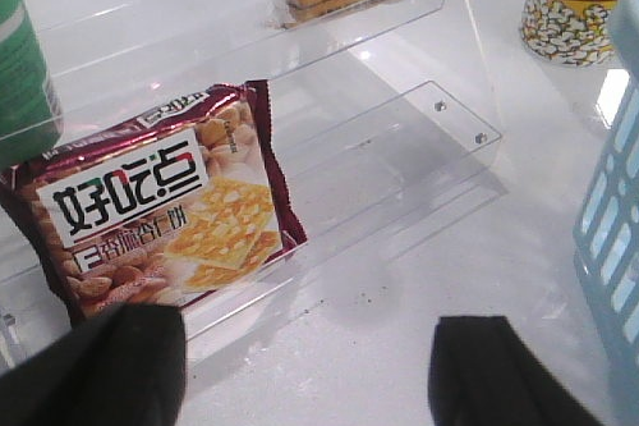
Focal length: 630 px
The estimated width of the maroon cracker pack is 135 mm.
